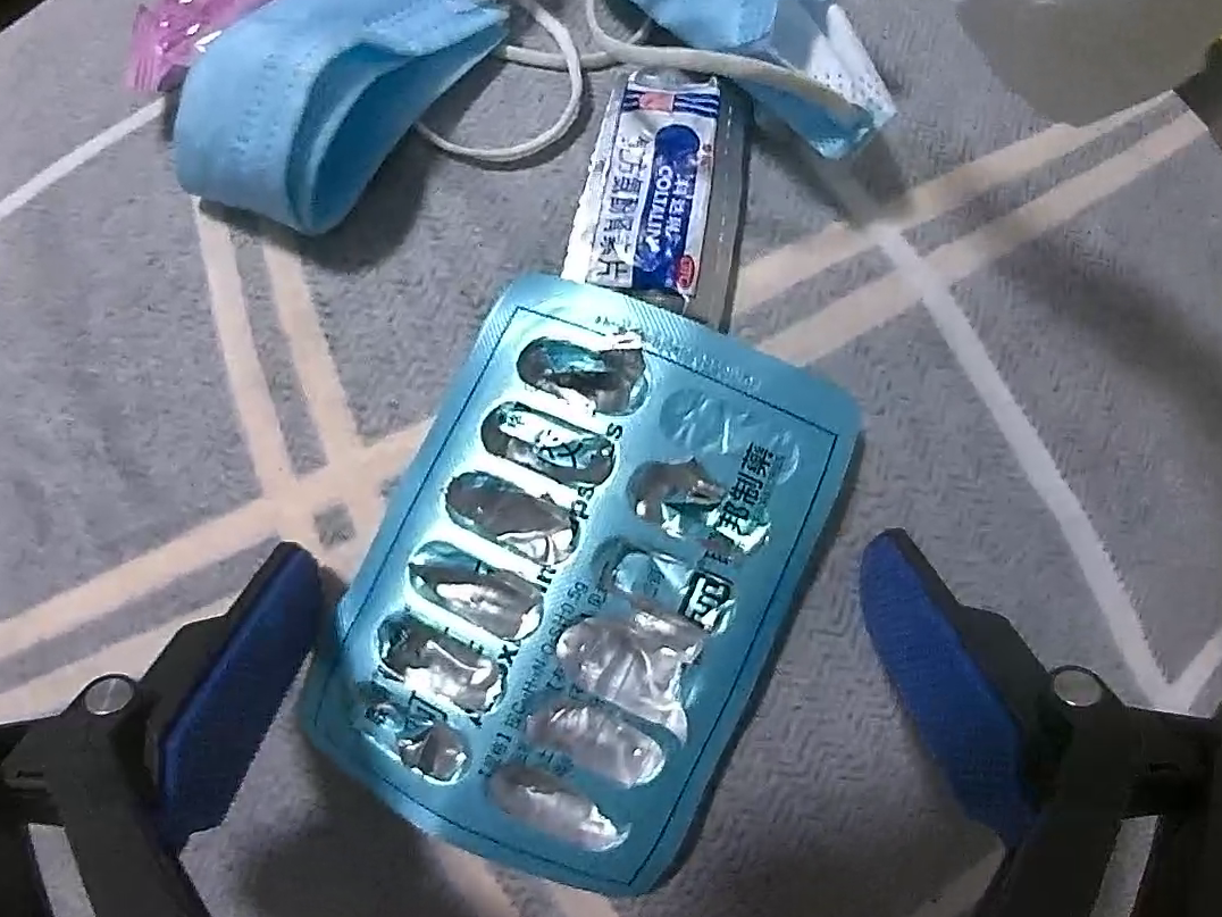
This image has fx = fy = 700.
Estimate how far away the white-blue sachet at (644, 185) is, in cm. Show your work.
Actual size ≈ 3.2 cm
Edge pixels: (587, 171), (743, 210)
Apparent size = sqrt((743 - 587)^2 + (210 - 171)^2) = 161 px
Depth = focal length * actual size / apparent size = 700 * 3.2 / 161 = 13.9 cm
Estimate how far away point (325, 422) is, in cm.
12.8
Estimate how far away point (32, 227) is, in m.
0.144
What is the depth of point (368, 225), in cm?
14.2
